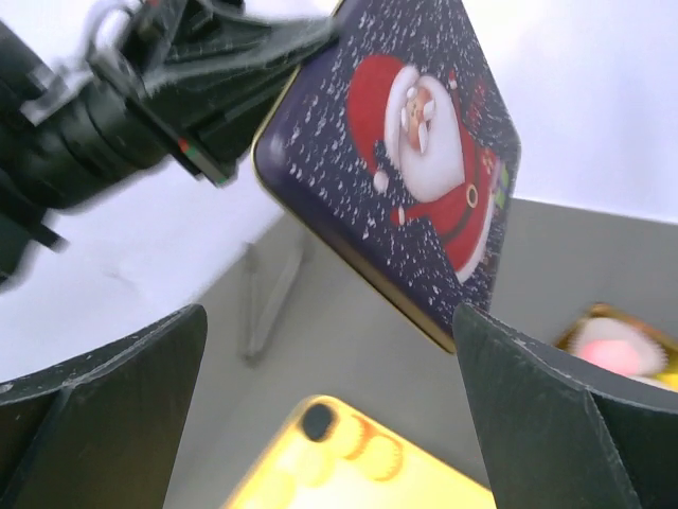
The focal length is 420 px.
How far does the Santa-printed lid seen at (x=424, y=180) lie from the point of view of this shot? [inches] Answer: 8.1
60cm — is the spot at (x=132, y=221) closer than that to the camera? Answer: Nope.
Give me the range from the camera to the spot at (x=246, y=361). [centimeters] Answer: 64.3
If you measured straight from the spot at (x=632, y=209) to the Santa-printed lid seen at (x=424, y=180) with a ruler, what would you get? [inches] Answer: 20.5
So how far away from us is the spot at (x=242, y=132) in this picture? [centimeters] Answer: 19.0
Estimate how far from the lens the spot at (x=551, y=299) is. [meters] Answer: 0.524
